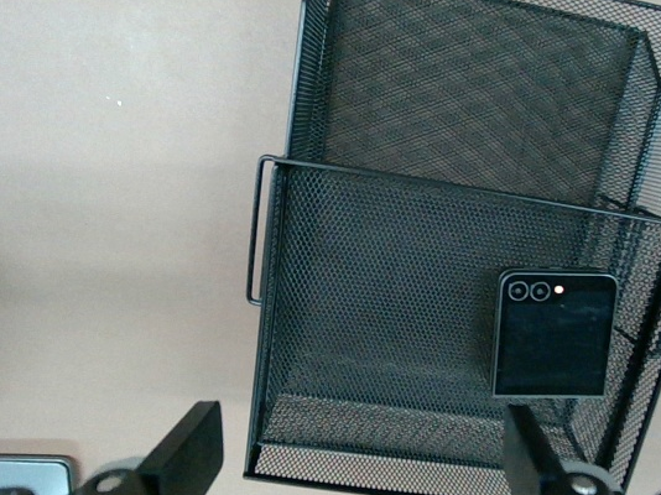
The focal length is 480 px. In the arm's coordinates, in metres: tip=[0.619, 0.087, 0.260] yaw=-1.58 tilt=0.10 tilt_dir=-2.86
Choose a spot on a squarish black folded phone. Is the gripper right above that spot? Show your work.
Squarish black folded phone: pixel (556, 334)
Going straight down, the gripper lands at: (373, 280)
Offset right in the image ≈ 0.111 m
Offset up in the image ≈ -0.025 m
Image right, in the arm's axes = (cos(yaw), sin(yaw)) = (cos(-1.58), sin(-1.58)) = (-0.009, -1.000)
Image up, in the arm's axes = (-sin(yaw), cos(yaw)) = (1.000, -0.009)
Move = offset right * image right + offset up * image up = 0.111 * (-0.009, -1.000) + (-0.025) * (1.000, -0.009) = (-0.026, -0.111) m
New position = tip + move = (0.619, 0.087) + (-0.026, -0.111) = (0.593, -0.024) m
Length of the move = sqrt((-0.026)^2 + (-0.111)^2) = 0.114 m
Lined up (within 0.02 m)? 0.114 >= 0.02, so no
